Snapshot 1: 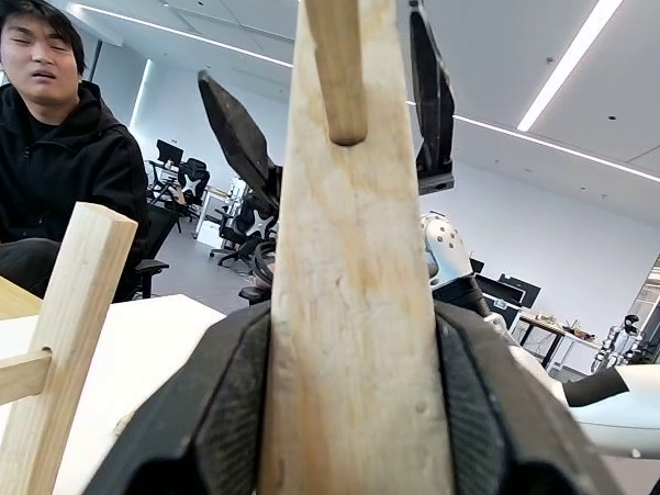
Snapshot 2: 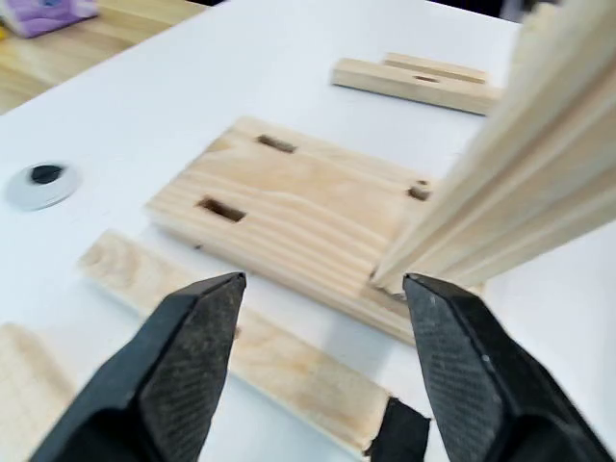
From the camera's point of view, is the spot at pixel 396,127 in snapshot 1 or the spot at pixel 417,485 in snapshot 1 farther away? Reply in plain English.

The spot at pixel 396,127 in snapshot 1 is the farther one.

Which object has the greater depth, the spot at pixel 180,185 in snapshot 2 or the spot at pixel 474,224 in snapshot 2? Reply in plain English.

My answer is the spot at pixel 180,185 in snapshot 2.

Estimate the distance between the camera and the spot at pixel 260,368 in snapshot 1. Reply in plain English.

About 3.0 in.

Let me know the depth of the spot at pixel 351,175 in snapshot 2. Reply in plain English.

Estimated at 9.4 in.

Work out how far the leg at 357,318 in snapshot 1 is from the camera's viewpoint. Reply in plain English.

Estimated at 3.2 in.

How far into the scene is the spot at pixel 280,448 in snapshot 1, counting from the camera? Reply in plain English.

I'd say 2.8 in.

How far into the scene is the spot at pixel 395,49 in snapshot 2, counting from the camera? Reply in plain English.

Looks like 16.9 in.

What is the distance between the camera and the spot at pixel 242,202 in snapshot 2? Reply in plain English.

8.4 in.

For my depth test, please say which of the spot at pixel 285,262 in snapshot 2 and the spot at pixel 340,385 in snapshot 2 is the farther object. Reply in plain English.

The spot at pixel 285,262 in snapshot 2.

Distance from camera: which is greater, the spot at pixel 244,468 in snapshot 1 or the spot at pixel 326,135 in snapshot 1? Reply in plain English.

It would be the spot at pixel 326,135 in snapshot 1.

